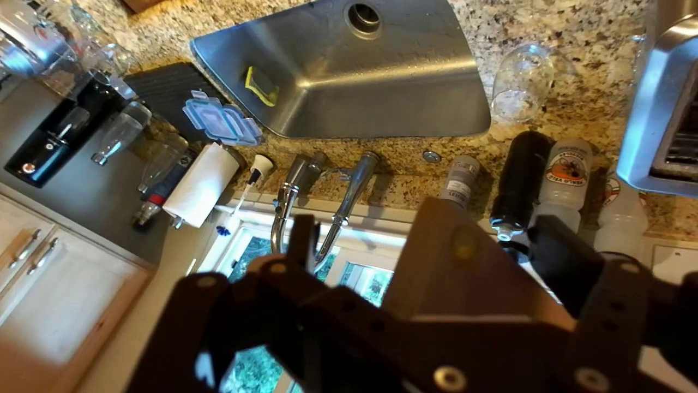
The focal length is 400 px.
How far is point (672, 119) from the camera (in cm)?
42.0
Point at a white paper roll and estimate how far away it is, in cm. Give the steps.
Pixel: (190, 203)
Endpoints: (181, 217), (226, 151)
Apparent size = √((226 - 181)² + (217 - 151)²) = 80 px
Real size ≈ 28.6 cm
Distance = focal length · real size / apparent size = 400 · 28.6 / 80 = 143.0 cm
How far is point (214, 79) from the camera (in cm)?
112.7
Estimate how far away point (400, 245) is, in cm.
105.2
